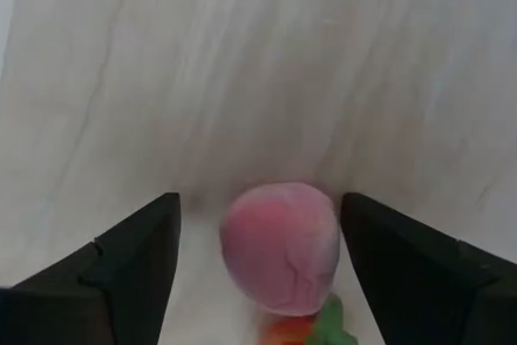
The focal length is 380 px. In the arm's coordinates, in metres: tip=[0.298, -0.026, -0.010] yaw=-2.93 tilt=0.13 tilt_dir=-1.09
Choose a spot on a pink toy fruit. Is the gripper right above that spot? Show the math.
Pink toy fruit: at (280, 230)
Spot straight below the gripper: (265, 212)
Gap right in the picture ≈ 0.002 m
Gap up in the picture ≈ 0.004 m
Picture right, in the arm's axes = (cos(yaw), sin(yaw)) = (cos(-2.93), sin(-2.93)) = (-0.978, -0.210)
Picture up, in the arm's axes = (-sin(yaw), cos(yaw)) = (0.210, -0.978)
Move = gap right * picture right + gap up * picture up = 0.002 * (-0.978, -0.210) + 0.004 * (0.210, -0.978) = (-0.001, -0.004) m
Target = tip + move = (0.298, -0.026) + (-0.001, -0.004) = (0.297, -0.030) m
Length of the move = sqrt((-0.001)^2 + (-0.004)^2) = 0.004 m
Lined up (within 0.02 m)? 0.004 < 0.02, so yes
